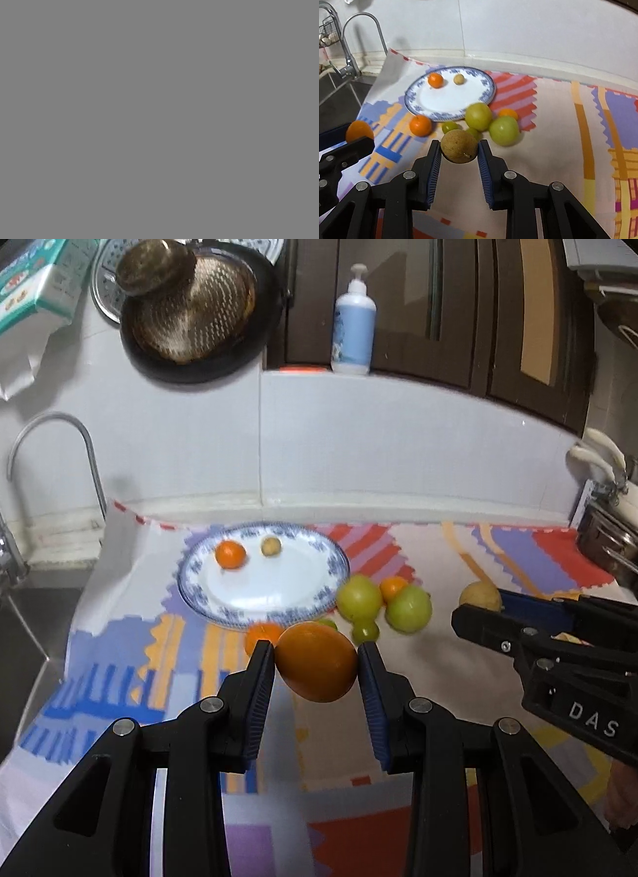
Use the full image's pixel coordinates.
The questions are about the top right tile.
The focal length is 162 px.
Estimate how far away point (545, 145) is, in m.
0.241
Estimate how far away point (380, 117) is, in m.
0.348
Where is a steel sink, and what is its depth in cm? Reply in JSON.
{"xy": [323, 98], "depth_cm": 50.9}
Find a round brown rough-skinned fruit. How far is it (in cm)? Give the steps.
Position in the image: (459, 147)
Endpoints: (440, 146), (478, 146)
Size in pixels = 478 - 440 = 38 px
Actual size ≈ 2.6 cm
Distance = focal length × actual size / size in pixels = 162 × 2.6 / 38 = 11.1 cm
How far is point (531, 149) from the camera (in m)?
0.241
